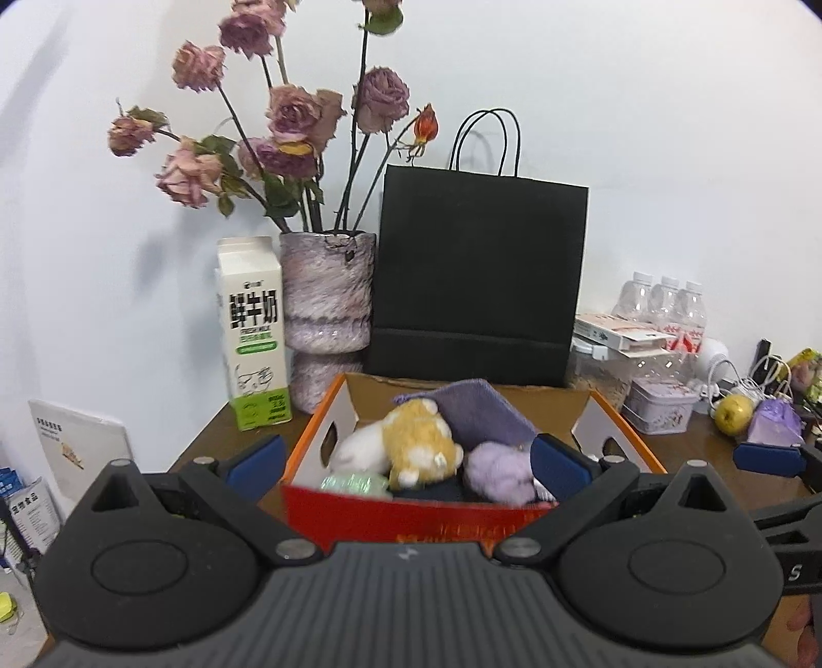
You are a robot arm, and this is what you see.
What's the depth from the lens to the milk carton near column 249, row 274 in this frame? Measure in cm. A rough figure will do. 40
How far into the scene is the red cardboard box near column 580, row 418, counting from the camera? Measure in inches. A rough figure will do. 18
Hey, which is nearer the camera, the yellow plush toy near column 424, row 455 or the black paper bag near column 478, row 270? yellow plush toy
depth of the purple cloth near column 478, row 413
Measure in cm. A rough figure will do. 33
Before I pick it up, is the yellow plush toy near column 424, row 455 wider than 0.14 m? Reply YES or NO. NO
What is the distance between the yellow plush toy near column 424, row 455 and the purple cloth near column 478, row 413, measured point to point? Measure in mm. 69
